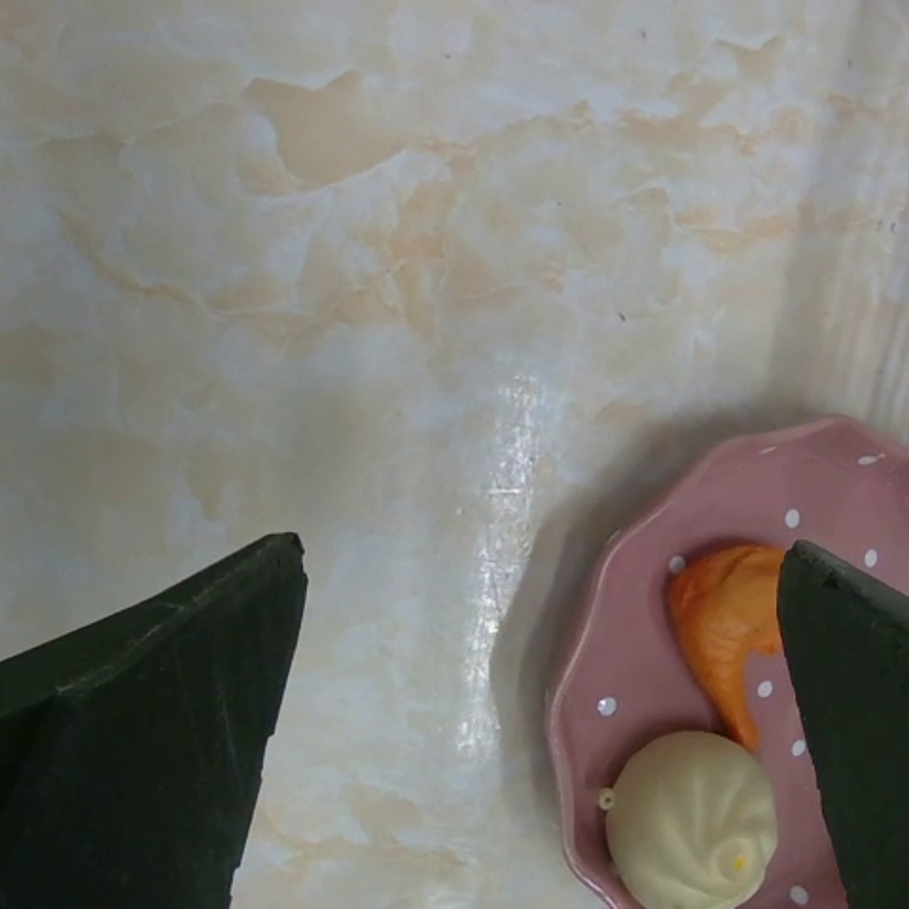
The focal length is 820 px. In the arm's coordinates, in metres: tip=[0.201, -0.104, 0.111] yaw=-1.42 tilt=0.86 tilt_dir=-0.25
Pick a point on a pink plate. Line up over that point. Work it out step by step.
Pink plate: at (625, 646)
Spot straight below the gripper: (390, 491)
Gap right in the image ≈ 0.077 m
Gap up in the image ≈ -0.055 m
Image right, in the arm's axes = (cos(yaw), sin(yaw)) = (cos(-1.42), sin(-1.42)) = (0.150, -0.989)
Image up, in the arm's axes = (-sin(yaw), cos(yaw)) = (0.989, 0.150)
Move = gap right × image right + gap up × image up = 0.077 × (0.150, -0.989) + (-0.055) × (0.989, 0.150) = (-0.043, -0.084) m
Goal = tip + move = (0.201, -0.104) + (-0.043, -0.084) = (0.158, -0.188) m
Length of the move = √((-0.043)² + (-0.084)²) = 0.094 m
Lined up to begin with (within 0.02 m)? 0.094 ≥ 0.02, so no
